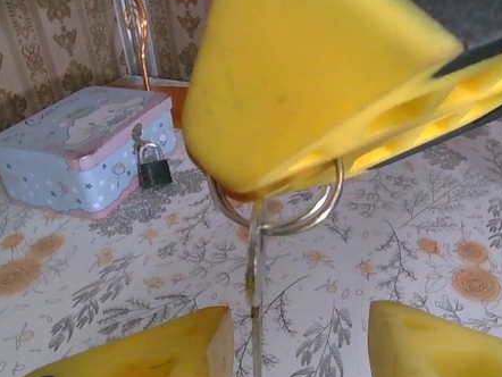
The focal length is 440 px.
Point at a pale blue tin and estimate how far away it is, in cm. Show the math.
Position in the image: (77, 147)
Edge pixels: (10, 195), (171, 110)
Span in pixels = √((171 - 10)² + (195 - 110)²) = 182 px
Physical span ≈ 19.9 cm
Depth = focal length · physical span / span in pixels = 440 · 19.9 / 182 = 48.1 cm
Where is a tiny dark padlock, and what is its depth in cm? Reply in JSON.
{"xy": [153, 164], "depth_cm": 49.8}
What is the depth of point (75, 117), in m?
0.500
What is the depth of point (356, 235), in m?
0.426
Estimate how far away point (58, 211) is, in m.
0.469
